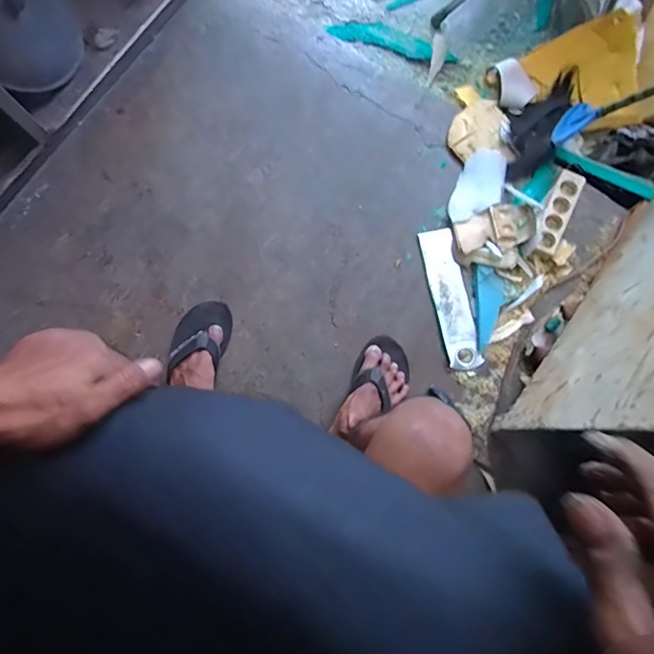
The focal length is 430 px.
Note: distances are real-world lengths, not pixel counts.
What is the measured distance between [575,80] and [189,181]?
3.141ft

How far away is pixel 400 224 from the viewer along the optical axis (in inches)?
37.37

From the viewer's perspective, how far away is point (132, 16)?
39.21 inches

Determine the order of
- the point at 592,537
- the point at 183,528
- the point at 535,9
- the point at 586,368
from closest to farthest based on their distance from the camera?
the point at 592,537
the point at 183,528
the point at 586,368
the point at 535,9

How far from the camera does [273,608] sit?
34.5cm

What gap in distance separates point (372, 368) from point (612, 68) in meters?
0.909

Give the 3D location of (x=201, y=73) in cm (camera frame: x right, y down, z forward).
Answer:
(-29.9, -60.3, 101.8)

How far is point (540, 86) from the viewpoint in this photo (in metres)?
1.063

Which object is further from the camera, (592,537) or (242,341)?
(242,341)

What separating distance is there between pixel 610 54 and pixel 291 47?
2.450 feet

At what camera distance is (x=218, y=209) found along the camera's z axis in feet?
3.123

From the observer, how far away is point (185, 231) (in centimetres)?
94.8

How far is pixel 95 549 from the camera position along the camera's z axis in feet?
1.162

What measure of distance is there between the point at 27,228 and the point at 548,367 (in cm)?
112.5

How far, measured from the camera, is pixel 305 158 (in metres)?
0.979

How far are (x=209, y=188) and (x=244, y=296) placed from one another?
0.267 metres

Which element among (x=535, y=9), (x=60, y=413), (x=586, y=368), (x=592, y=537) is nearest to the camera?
(x=592, y=537)

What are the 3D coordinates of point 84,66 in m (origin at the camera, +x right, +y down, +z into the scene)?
(-0.551, -0.592, 0.972)

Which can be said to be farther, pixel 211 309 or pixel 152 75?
pixel 152 75

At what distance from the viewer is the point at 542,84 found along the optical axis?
1.058 metres

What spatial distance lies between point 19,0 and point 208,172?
1.473 ft

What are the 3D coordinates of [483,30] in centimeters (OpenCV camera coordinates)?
(44.1, -83.5, 120.2)

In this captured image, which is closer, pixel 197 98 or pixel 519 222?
pixel 519 222
